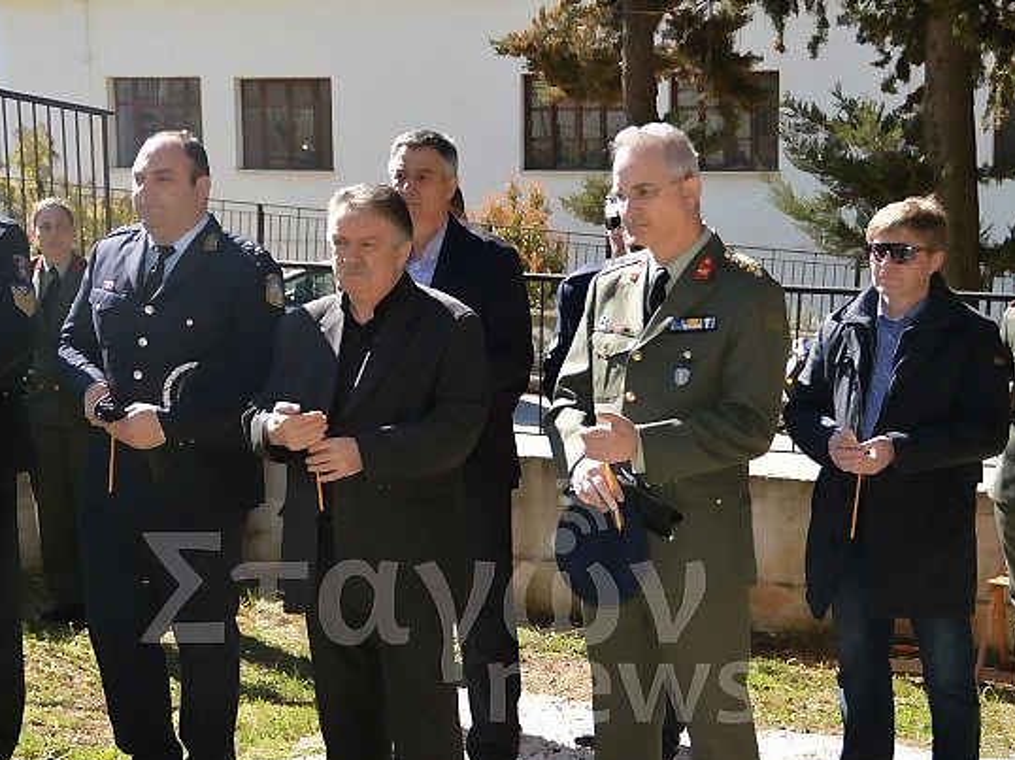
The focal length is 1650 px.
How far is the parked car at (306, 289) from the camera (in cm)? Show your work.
Edges: (283, 286), (336, 286)
True span ≈ 35.2 cm
Span in pixels = 336 - 283 = 53 px
Depth = focal length · true span / span in pixels = 1650 · 35.2 / 53 = 1095.8 cm
